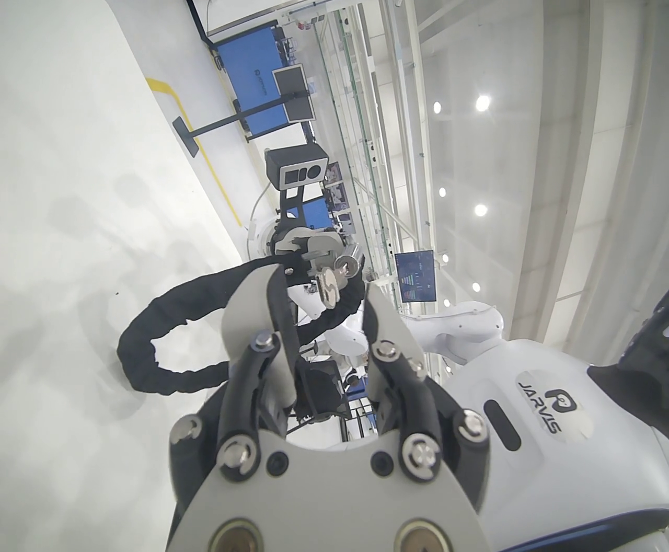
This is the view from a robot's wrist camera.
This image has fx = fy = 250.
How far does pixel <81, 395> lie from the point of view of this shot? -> 20.2 cm
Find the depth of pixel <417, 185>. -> 506.3 cm
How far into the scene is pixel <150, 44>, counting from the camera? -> 176.8 cm
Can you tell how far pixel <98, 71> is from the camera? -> 32.0 cm
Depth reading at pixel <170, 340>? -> 33.3 cm
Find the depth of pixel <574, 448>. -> 25.5 cm
